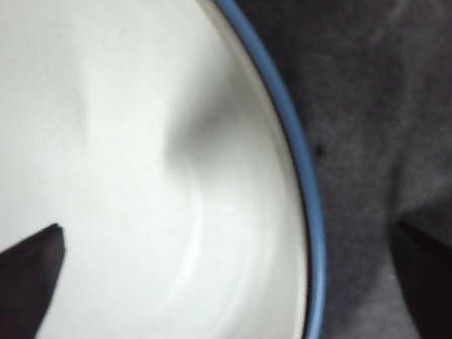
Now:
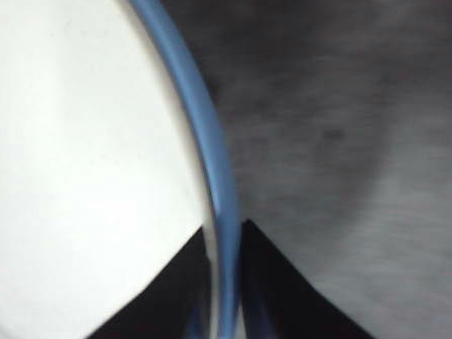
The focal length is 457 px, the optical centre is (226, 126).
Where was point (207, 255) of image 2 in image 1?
on the gripper
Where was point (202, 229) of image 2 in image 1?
moved
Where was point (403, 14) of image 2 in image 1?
[408, 6]
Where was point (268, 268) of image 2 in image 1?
on the gripper
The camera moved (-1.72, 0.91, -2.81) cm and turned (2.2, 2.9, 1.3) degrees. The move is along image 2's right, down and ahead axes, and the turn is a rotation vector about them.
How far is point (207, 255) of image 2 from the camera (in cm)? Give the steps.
Match in image 1: it moves with the camera, so can't triangulate
Depth ≈ 10.2 cm
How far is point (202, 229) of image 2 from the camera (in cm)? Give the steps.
Match in image 1: it moved, so can't triangulate
Depth ≈ 11.3 cm
